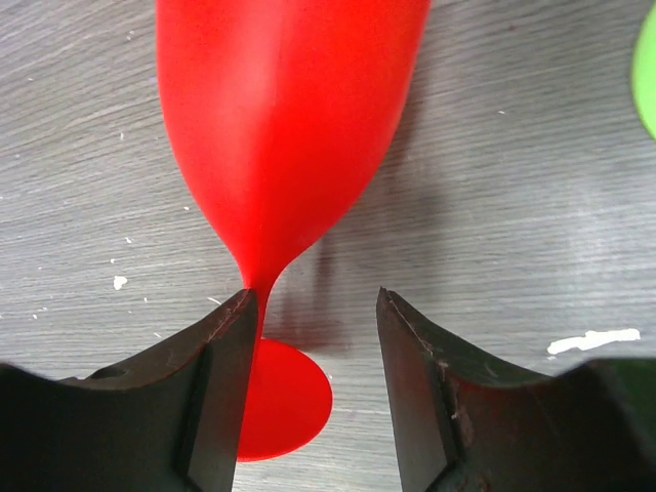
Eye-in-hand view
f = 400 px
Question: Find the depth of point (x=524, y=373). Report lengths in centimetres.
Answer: Around 7.2 centimetres

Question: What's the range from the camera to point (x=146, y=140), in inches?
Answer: Around 7.9 inches

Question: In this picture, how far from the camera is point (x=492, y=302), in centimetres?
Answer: Around 16.6 centimetres

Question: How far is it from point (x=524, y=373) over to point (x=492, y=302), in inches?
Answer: Around 3.9 inches

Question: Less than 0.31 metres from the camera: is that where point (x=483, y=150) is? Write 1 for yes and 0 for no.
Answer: 1

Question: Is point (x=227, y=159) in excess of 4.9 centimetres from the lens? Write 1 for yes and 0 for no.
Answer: 1

